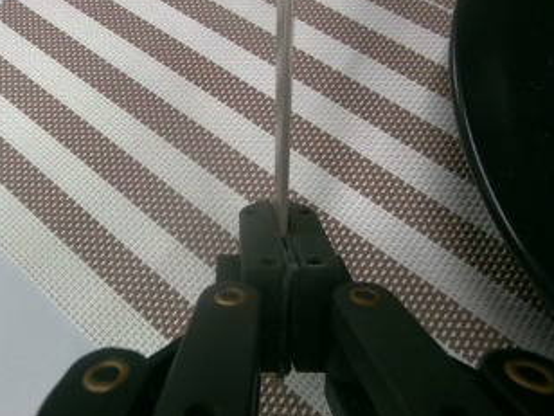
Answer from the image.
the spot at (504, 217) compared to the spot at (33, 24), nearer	the spot at (504, 217)
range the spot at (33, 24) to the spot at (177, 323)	13.2cm
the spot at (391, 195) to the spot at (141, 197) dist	7.7cm
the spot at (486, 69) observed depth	11.0cm
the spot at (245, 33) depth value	14.4cm
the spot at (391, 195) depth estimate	12.1cm
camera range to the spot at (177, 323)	10.6cm
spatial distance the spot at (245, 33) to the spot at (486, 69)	8.0cm
